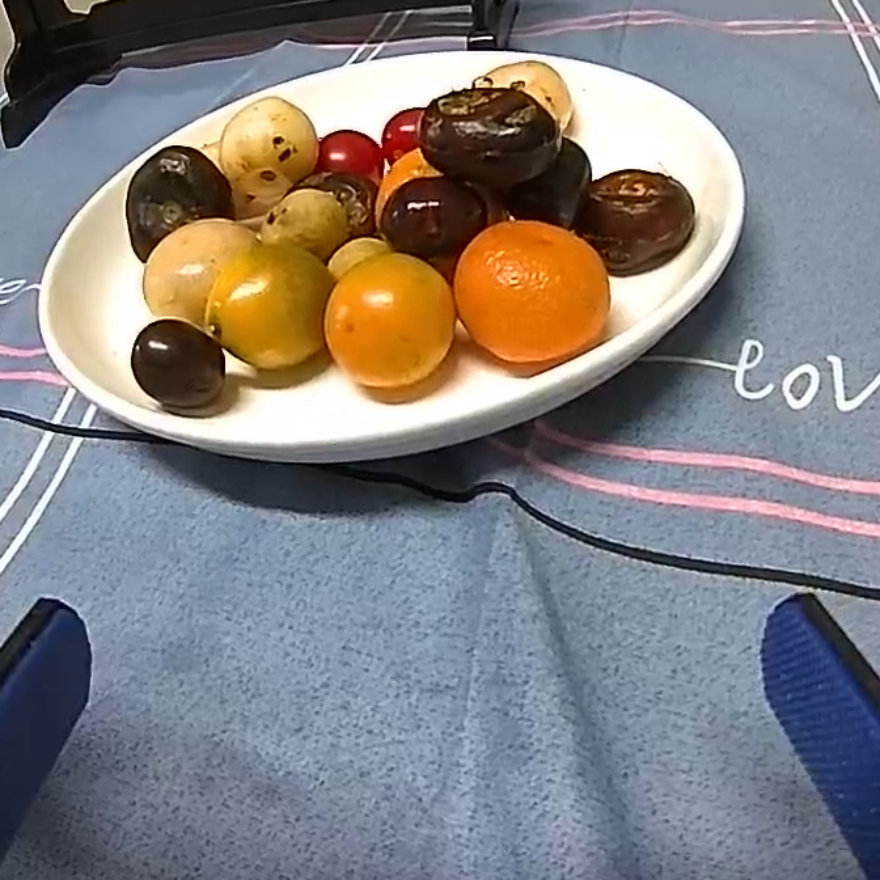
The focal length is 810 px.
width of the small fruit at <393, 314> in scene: 3.6 centimeters
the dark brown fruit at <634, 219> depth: 25.3 centimeters
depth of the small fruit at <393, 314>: 22.0 centimeters
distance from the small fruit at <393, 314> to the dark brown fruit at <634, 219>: 9.0 centimeters
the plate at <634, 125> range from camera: 31.5 centimeters
